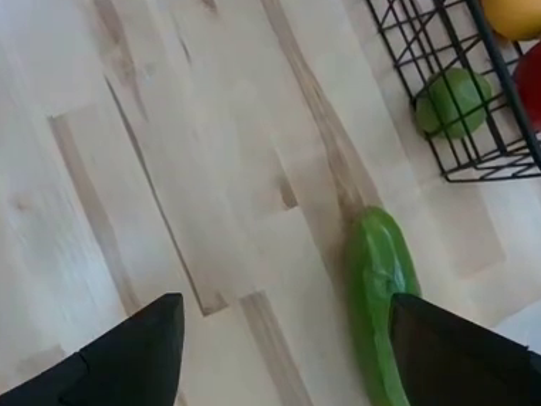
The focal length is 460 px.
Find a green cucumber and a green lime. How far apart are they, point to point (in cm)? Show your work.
Green cucumber: pixel (378, 259), depth: about 28.7 cm
Green lime: pixel (445, 101), depth: about 29.4 cm
Offset in the image plane: about 11.1 cm
Depth offset = 29.4 - 28.7 = 0.7 cm
Total distance = sqrt(offset in the image plane^2 + depth offset^2) = sqrt(11.1^2 + 0.7^2) = 11.1 cm
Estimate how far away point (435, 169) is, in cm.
33.4
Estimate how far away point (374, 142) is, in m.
0.327
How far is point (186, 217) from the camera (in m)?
0.301
